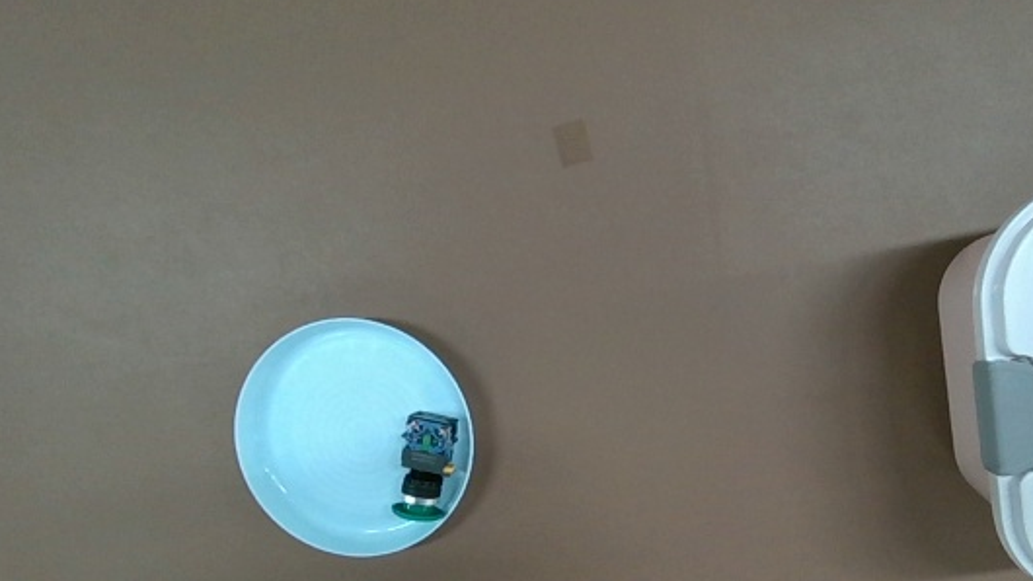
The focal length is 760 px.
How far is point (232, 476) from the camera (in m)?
0.599
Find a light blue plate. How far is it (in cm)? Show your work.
Location: (330, 394)
Edge pixels: (302, 540), (405, 334)
Size in pixels = √((405 − 302)² + (540 − 334)²) = 230 px
True size ≈ 18.2 cm
Depth = focal length × true size / size in pixels = 760 × 18.2 / 230 = 60.1 cm
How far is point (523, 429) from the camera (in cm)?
58.1
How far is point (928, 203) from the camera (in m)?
0.540
